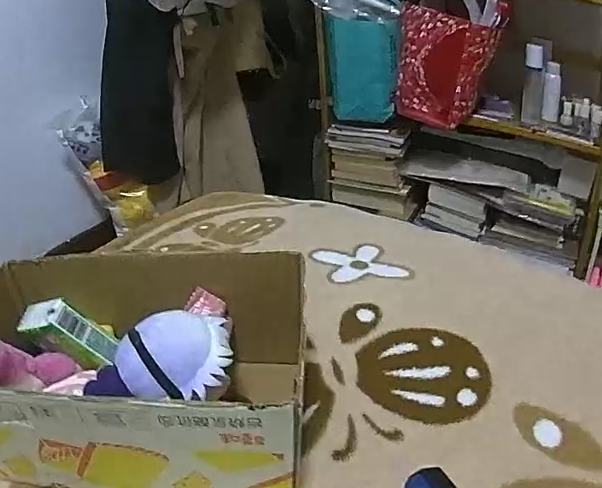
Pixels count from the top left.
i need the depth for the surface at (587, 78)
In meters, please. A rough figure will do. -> 1.14 meters
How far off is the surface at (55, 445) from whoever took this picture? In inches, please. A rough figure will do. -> 11 inches
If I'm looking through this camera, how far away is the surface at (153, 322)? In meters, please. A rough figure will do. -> 0.31 meters
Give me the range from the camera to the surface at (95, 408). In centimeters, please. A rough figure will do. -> 26 centimeters
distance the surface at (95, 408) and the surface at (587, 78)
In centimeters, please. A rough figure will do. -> 132 centimeters
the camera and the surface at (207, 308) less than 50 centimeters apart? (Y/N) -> Y
